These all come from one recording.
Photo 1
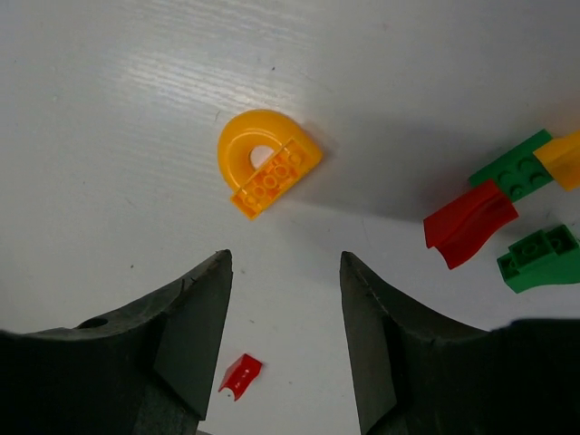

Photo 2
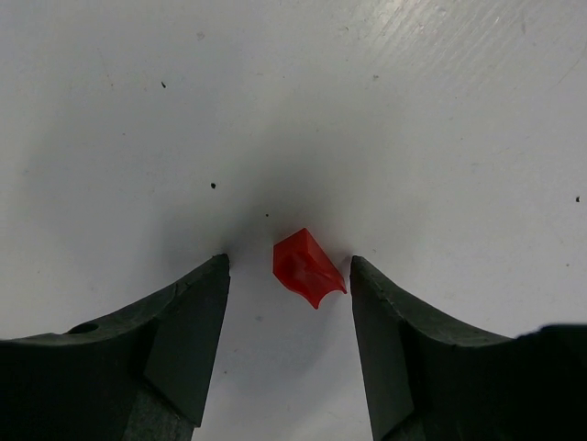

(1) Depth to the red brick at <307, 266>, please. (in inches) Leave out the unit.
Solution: 5.3
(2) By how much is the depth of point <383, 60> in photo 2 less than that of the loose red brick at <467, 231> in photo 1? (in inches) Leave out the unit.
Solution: 0.9
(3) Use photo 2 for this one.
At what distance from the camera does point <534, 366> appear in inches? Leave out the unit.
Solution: 1.4
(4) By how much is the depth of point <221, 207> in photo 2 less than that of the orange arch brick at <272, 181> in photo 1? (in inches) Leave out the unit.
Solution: 0.9
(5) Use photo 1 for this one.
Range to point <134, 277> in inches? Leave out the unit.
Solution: 9.3
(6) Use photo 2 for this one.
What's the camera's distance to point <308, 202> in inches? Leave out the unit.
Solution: 5.5
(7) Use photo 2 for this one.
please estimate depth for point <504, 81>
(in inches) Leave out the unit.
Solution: 4.8
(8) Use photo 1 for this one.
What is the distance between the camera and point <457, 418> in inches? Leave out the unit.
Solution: 1.8
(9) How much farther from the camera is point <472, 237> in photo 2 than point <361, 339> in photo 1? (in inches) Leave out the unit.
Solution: 2.0
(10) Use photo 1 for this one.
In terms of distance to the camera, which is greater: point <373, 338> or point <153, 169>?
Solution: point <153, 169>
